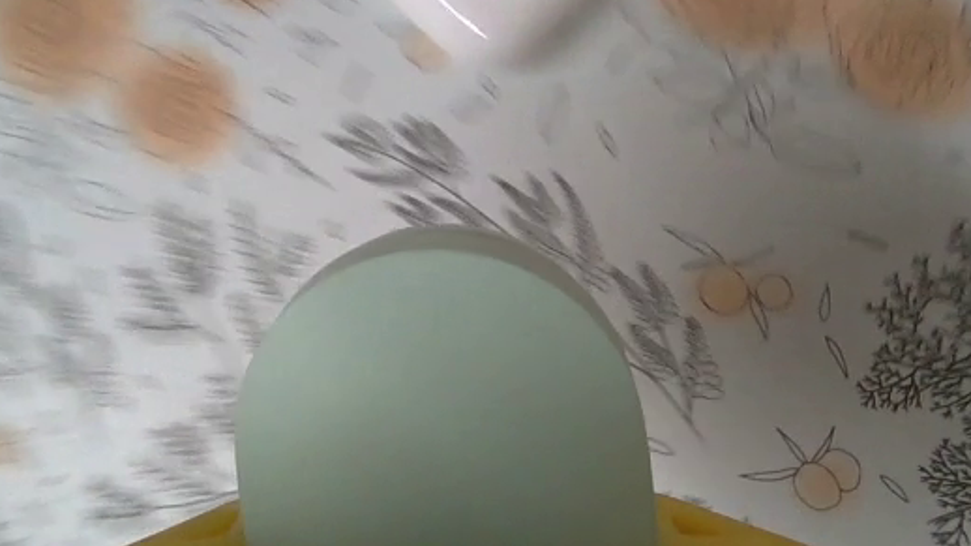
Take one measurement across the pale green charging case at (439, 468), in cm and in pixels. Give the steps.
Actual size ≈ 3.9 cm
Edge pixels: (239, 468), (649, 468)
Size in pixels = 649 - 239 = 410 px
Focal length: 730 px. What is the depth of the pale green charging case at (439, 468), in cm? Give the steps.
Depth = focal length × actual size / size in pixels = 730 × 3.9 / 410 = 6.9 cm
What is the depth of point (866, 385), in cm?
16.1
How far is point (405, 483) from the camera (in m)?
0.07
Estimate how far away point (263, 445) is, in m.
0.07
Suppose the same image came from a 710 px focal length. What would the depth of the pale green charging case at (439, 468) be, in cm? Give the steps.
Depth = focal length × actual size / size in pixels = 710 × 3.9 / 410 = 6.8 cm
